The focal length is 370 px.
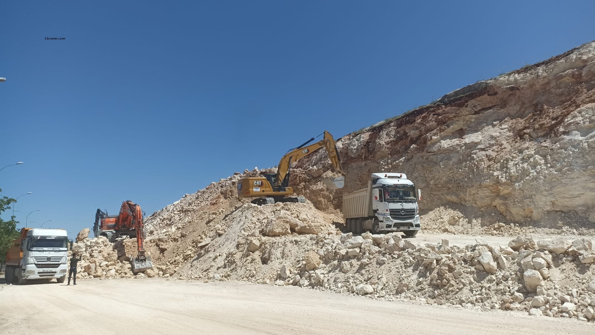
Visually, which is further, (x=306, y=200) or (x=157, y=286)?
(x=306, y=200)

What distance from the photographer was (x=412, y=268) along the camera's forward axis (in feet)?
36.7

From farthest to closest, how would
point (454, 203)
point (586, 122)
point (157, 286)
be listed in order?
point (454, 203) > point (586, 122) > point (157, 286)

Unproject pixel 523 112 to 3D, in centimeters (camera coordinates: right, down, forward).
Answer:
(1367, -334, 2259)

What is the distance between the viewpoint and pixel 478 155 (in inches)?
890

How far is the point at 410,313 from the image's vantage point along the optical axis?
8703 mm

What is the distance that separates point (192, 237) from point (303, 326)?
16876 mm

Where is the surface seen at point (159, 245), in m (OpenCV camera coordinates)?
(-8.60, 4.83, 23.28)

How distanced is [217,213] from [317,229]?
8.92m

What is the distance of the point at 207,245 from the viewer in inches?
808

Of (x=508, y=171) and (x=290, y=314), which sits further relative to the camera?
(x=508, y=171)

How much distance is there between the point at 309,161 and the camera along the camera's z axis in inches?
1321

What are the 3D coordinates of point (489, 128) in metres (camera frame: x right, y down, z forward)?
(12.11, -2.48, 23.58)

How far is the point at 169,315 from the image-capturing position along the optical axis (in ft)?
30.1

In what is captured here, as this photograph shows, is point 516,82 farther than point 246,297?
Yes

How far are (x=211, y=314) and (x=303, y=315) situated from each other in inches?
90.4

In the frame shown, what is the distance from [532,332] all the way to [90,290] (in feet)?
49.4

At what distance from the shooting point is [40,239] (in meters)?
18.6

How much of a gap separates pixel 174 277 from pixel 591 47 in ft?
84.3

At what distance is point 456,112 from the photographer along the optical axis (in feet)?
84.1

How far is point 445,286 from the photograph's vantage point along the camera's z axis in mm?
9906

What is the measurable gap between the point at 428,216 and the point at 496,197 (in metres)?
4.05

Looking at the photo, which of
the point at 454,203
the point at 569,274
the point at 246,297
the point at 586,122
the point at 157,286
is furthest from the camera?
the point at 454,203
